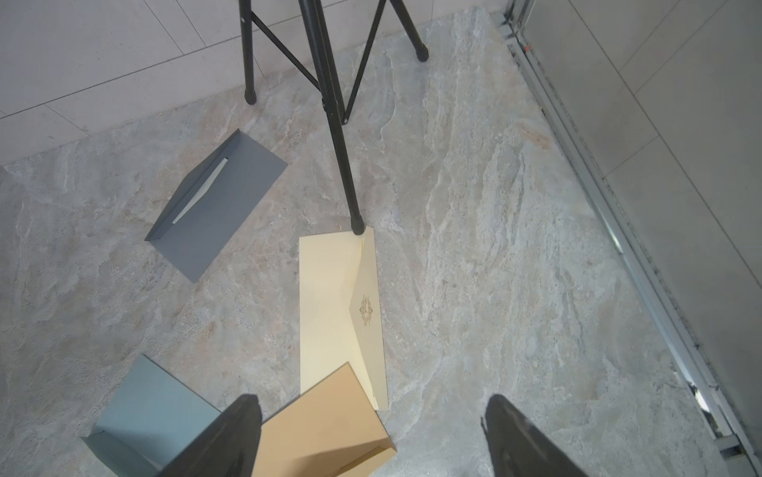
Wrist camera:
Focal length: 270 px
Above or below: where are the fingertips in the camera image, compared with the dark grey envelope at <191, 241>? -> Below.
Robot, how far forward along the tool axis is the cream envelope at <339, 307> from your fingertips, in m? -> Approximately 0.235 m.
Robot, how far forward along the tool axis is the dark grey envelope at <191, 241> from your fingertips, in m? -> Approximately 0.318 m.
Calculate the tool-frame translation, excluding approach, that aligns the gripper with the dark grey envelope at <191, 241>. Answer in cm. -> 28.2 cm to the left, then 8.3 cm down.
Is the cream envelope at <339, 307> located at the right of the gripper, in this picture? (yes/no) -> No.
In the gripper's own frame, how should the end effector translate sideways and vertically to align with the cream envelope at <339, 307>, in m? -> 0.043 m to the left, then 0.138 m down.
